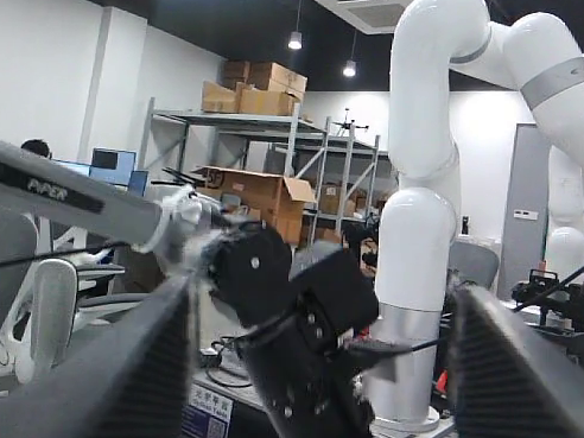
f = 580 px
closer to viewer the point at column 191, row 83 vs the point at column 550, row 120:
point at column 550, row 120
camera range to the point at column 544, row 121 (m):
0.72
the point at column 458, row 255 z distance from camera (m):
3.70
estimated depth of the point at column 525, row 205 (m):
5.25
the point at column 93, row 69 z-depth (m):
4.78
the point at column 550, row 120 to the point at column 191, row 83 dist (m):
5.14
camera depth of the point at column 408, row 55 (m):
0.73
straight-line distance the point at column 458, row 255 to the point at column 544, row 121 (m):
3.09
